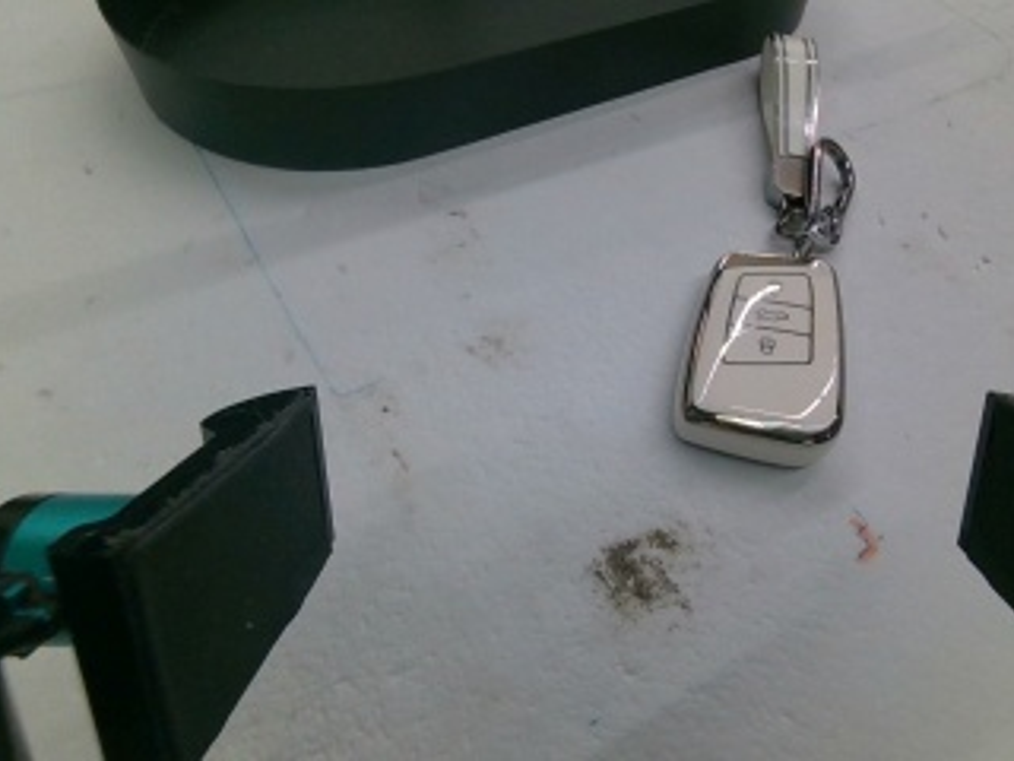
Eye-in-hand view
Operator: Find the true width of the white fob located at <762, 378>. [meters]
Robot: 0.040 meters.
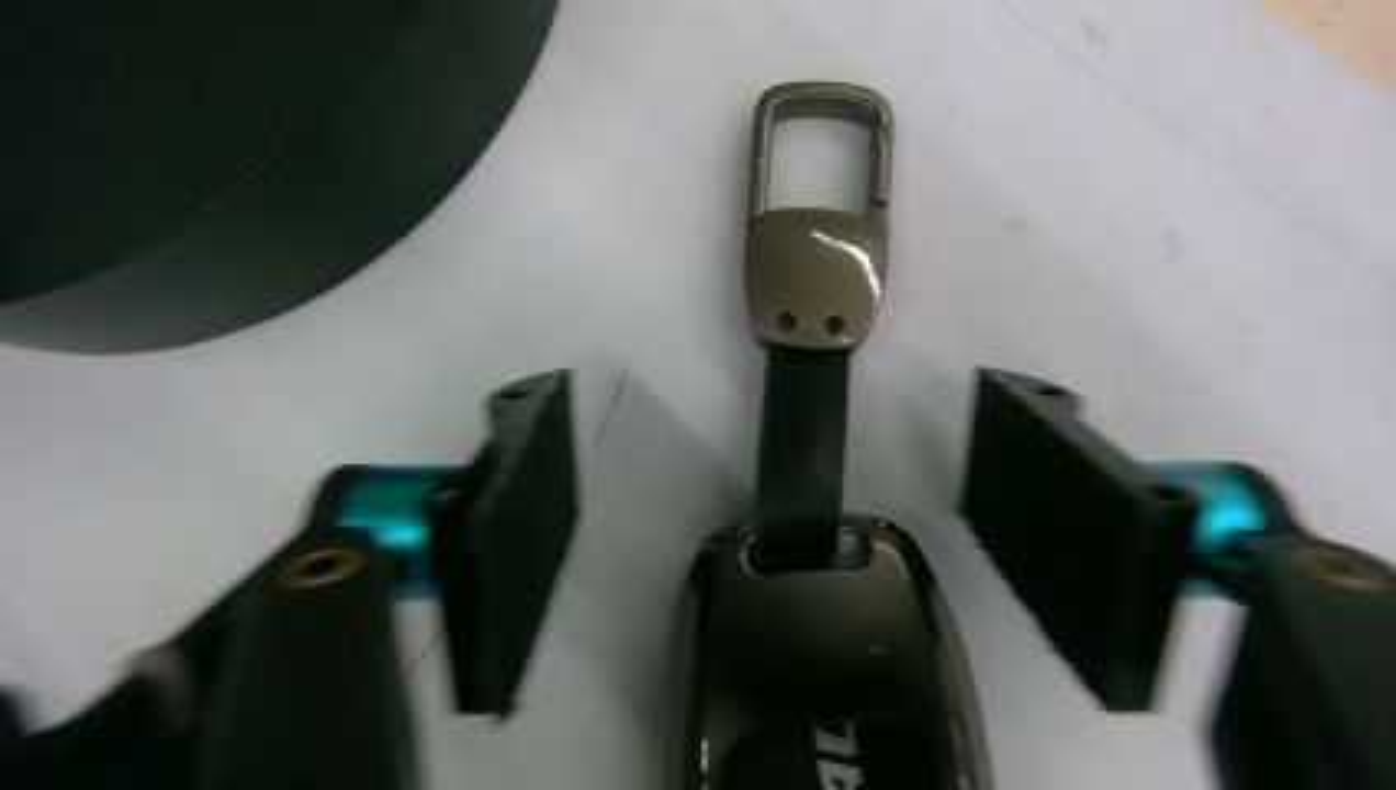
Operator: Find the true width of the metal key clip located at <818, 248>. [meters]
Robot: 0.019 meters.
